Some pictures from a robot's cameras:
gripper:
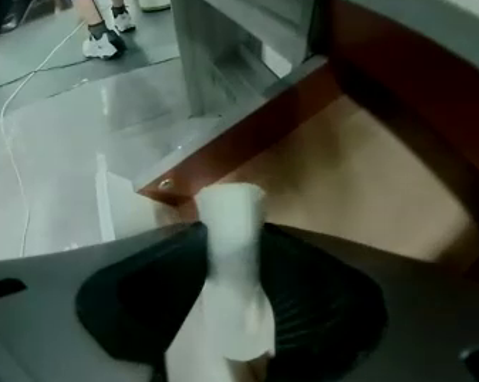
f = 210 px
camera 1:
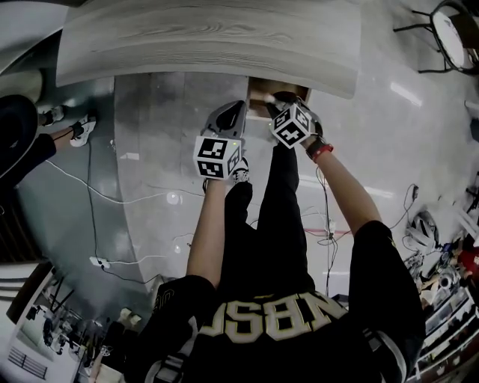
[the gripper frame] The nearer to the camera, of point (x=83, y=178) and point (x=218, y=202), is point (x=218, y=202).
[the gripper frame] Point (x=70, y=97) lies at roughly sixty-three centimetres from the camera.
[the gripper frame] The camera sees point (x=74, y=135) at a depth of seventy-four centimetres.
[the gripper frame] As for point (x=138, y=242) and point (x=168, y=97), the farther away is point (x=168, y=97).
